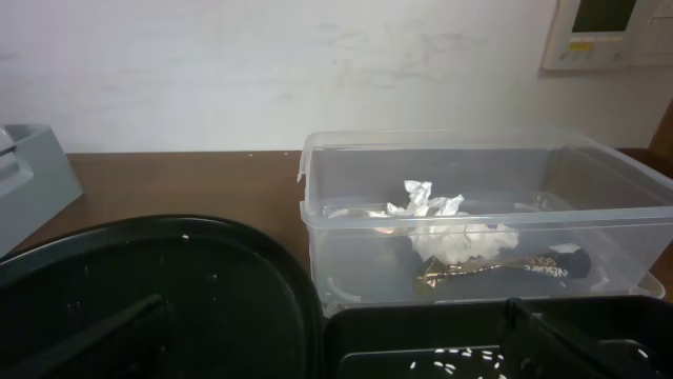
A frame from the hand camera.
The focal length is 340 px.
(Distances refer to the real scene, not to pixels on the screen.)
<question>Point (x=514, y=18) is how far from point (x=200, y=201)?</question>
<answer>about 0.545 m</answer>
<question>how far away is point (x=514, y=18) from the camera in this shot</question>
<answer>about 0.518 m</answer>
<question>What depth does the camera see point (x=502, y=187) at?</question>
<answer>about 0.449 m</answer>
